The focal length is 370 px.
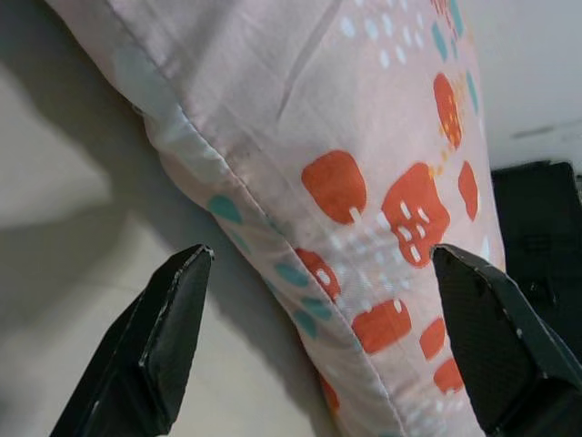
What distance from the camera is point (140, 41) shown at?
110mm

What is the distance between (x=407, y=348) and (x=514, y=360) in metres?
0.118

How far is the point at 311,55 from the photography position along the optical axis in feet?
0.358

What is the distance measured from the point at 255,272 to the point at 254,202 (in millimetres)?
92

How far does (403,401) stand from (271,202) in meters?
0.140

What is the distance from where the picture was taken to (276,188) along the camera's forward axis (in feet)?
0.399

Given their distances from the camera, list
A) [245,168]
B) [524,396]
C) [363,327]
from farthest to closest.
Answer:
[363,327] → [245,168] → [524,396]

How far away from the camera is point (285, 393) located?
21.7cm

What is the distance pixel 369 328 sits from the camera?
0.168 m

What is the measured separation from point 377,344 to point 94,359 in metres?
0.134

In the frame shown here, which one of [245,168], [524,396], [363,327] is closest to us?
[524,396]

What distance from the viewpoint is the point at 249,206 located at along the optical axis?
0.126 metres

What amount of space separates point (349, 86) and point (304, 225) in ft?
0.162

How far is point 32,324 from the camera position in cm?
11.3

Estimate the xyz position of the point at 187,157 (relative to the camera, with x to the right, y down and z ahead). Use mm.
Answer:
(-35, -20, 123)

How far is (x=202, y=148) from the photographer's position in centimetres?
12.0

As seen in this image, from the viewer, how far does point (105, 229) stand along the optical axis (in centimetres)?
13.7

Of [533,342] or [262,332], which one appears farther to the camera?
[262,332]

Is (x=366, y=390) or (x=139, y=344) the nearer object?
(x=139, y=344)

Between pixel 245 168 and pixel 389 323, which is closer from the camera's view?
pixel 245 168

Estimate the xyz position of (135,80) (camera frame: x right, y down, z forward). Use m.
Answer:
(-0.050, -0.043, 0.117)

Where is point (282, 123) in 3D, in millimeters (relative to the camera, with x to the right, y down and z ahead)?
(-3, -29, 113)

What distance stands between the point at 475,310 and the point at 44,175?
0.135 metres
